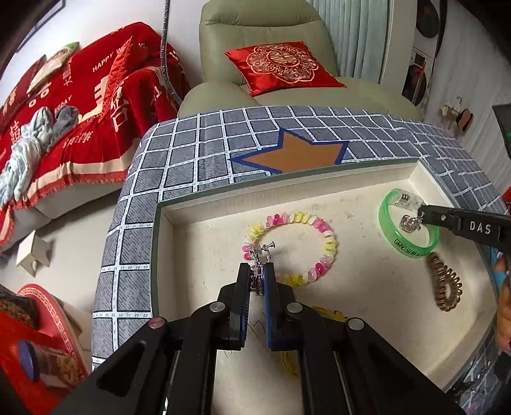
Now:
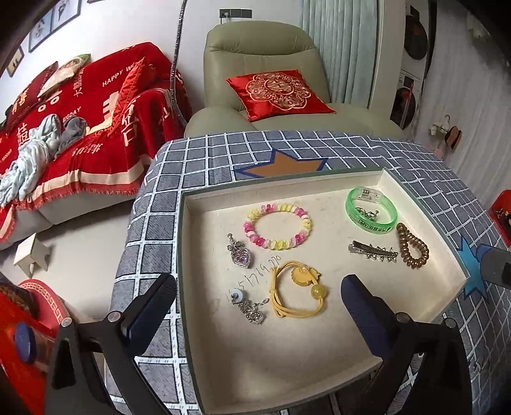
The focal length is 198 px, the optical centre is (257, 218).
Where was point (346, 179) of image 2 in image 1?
[374, 174]
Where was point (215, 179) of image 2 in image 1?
[206, 173]
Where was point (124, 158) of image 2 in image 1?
[115, 144]
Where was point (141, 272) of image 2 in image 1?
[118, 309]
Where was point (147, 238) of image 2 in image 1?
[122, 261]
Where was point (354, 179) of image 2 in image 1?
[383, 173]
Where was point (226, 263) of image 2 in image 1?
hidden
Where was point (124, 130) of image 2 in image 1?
[113, 114]
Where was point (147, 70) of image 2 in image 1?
[137, 50]
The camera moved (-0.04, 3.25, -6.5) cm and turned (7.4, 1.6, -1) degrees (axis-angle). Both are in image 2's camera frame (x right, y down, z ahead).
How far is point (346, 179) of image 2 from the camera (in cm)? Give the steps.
In image 1: (374, 174)
Lens distortion: too large to triangulate
Depth ≈ 25.0 cm
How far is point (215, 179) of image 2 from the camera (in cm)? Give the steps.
In image 1: (206, 173)
Lens distortion: small
With the camera's turn undone = (206, 173) rotated by (-7.4, -1.6, 1) degrees = (202, 198)
Disparity in y = 198 - 179 = 19 px
Pixels from centre = 198 - 218 = -20 px
Depth = (focal length * move down - pixels from centre * move ahead) / disparity = (198 * 3.25 - (-20) * (-6.5)) / 19 = (643.5 - 130) / 19 = 513.5 / 19 = 27.0 cm
